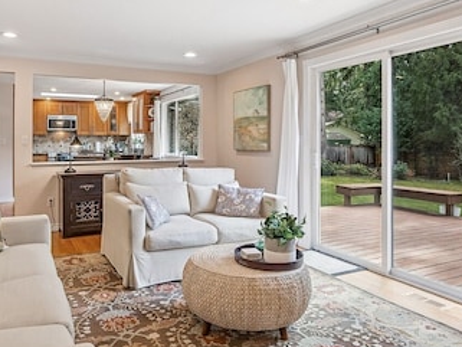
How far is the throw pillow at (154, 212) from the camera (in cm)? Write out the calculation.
Edge pixels: (145, 195), (155, 229)
Physical span ≈ 31.2 cm
Apparent span = √((155 - 145)² + (229 - 195)²) = 35 px
Focal length ≈ 380 px
Distance = focal length × physical span / apparent span = 380 × 31.2 / 35 = 338.7 cm
